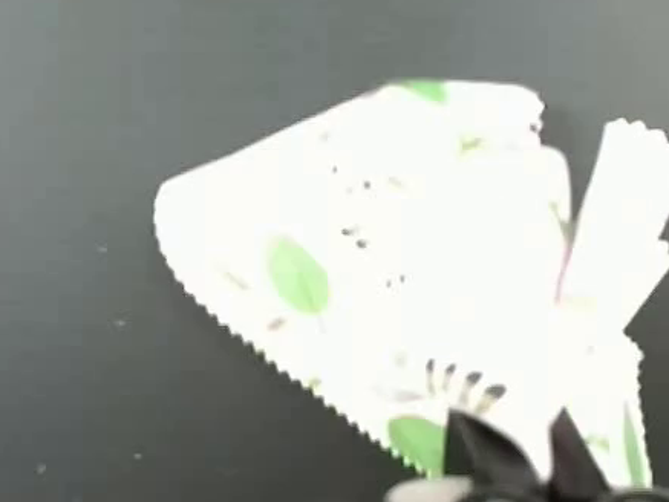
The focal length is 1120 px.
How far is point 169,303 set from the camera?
264mm

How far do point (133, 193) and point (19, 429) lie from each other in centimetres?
6.4

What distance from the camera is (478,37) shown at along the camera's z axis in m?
0.254

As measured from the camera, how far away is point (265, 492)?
0.264 meters

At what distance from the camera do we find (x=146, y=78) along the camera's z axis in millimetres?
262

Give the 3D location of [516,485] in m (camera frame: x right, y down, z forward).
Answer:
(0.022, 0.029, 0.136)

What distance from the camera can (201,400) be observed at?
10.41 inches

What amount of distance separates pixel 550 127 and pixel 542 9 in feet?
0.084

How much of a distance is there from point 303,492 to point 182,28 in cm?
11.1

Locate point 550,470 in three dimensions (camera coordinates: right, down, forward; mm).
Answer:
(27, 28, 142)

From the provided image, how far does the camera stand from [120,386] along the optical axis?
0.266m

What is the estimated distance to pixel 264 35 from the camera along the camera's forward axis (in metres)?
0.259

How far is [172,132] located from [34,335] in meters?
0.059

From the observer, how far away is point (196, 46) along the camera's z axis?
26.0 centimetres
